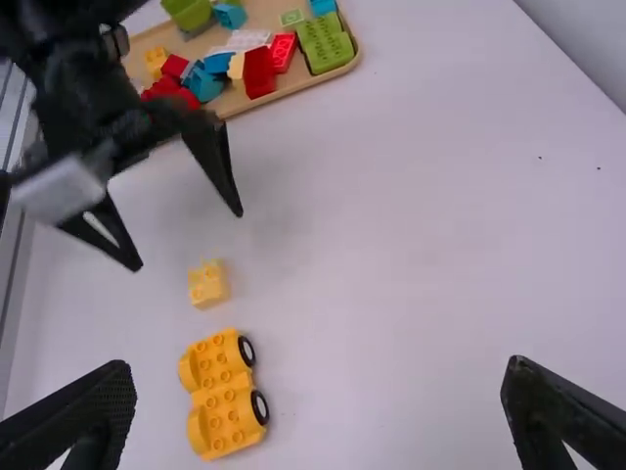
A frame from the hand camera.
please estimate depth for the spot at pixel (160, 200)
45.7 cm.

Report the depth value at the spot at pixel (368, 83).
46.3 cm.

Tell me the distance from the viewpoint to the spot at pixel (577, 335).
28.9 cm.

